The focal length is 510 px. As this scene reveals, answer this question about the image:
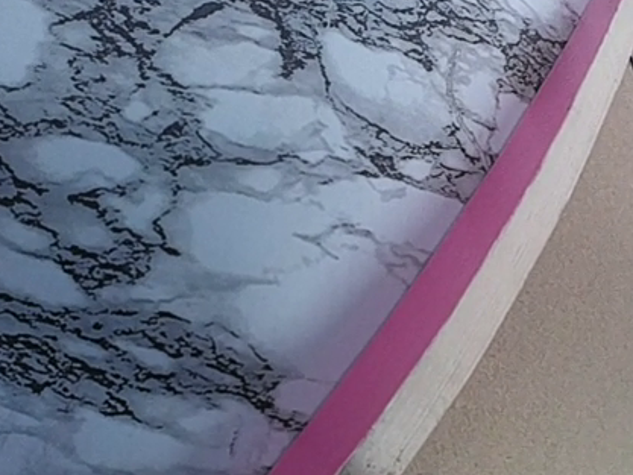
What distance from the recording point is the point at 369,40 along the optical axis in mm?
121

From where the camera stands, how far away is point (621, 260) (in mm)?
160

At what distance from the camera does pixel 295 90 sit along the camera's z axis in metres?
0.11

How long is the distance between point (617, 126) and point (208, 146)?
5.84 inches

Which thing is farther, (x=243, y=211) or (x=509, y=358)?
(x=509, y=358)

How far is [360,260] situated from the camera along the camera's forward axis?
0.12 meters

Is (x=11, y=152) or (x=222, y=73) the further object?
(x=222, y=73)

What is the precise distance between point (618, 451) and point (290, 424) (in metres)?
0.14

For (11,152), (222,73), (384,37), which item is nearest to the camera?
(11,152)

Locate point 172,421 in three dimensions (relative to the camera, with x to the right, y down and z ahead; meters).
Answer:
(-0.028, 0.036, 0.093)

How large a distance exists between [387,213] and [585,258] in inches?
3.01

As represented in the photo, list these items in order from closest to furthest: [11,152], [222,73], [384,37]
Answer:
[11,152] → [222,73] → [384,37]

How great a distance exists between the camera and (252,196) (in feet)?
0.34

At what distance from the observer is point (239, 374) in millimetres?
100

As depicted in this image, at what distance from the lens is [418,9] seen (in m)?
0.13

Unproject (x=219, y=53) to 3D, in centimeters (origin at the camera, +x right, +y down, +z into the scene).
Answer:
(-2.0, -3.9, 10.2)

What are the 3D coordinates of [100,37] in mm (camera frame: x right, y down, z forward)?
(-42, -41, 90)

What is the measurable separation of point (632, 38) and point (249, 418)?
179mm

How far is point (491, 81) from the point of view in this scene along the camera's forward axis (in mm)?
141

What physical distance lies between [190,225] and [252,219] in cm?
1.3

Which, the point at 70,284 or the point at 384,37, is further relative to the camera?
the point at 384,37

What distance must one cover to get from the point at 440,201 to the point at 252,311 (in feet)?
0.19

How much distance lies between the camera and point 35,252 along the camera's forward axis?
3.25 inches
